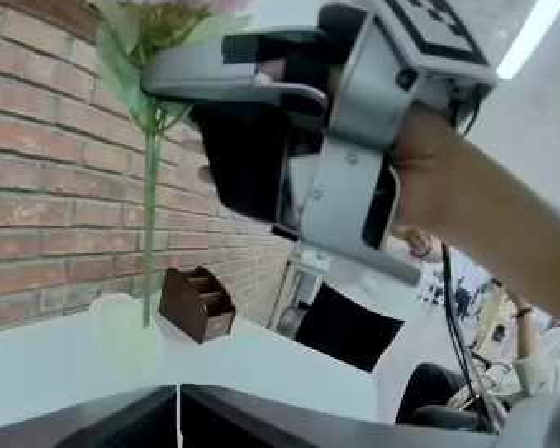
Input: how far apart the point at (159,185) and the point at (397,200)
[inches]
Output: 22.4
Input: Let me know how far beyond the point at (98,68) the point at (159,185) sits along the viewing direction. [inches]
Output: 8.6
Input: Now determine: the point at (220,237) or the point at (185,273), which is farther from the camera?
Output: point at (220,237)
